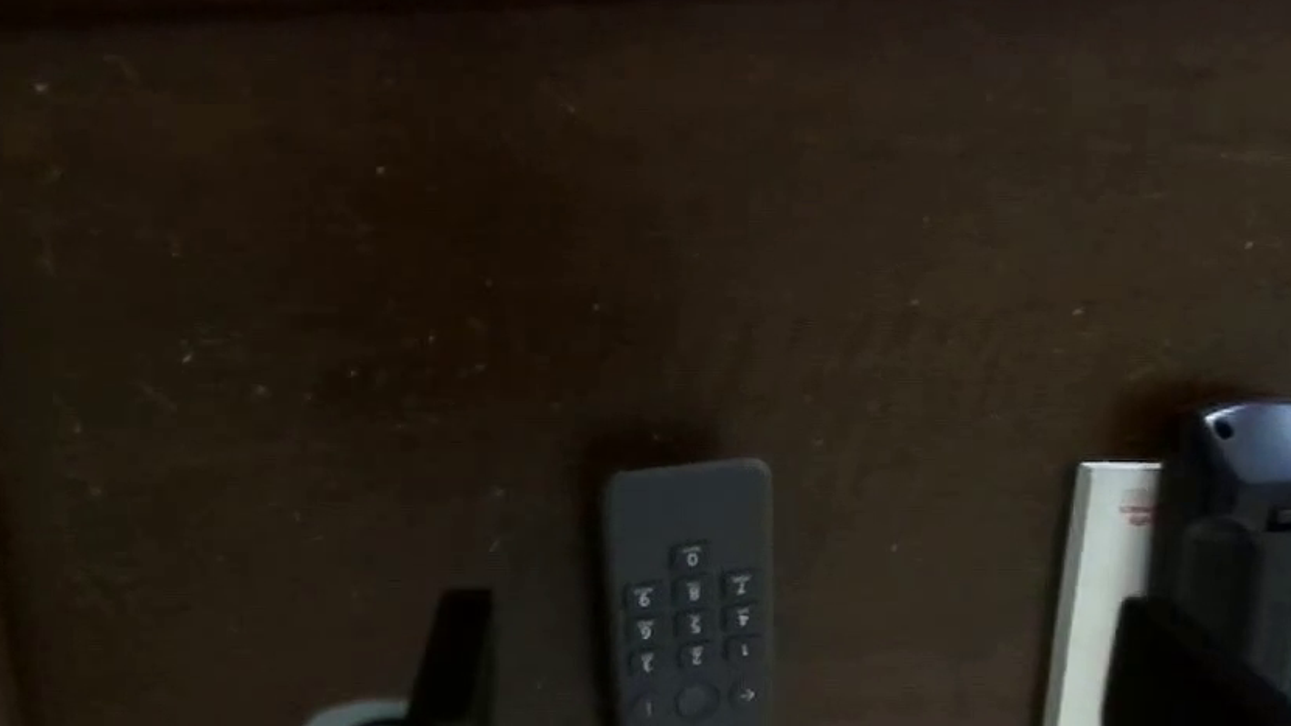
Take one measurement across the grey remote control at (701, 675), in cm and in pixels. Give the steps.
Real span ≈ 4.5 cm
Endpoints: (608, 676), (769, 675)
Span in pixels = √((769 − 608)² + (676 − 675)²) = 161 px
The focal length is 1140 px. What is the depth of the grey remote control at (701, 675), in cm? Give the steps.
Depth = focal length × real span ÷ span in pixels = 1140 × 4.5 ÷ 161 = 31.9 cm
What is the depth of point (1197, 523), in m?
0.32
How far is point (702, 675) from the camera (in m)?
0.31
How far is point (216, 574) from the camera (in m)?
0.31
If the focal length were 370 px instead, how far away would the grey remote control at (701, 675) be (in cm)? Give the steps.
Depth = focal length × real span ÷ span in pixels = 370 × 4.5 ÷ 161 = 10.3 cm
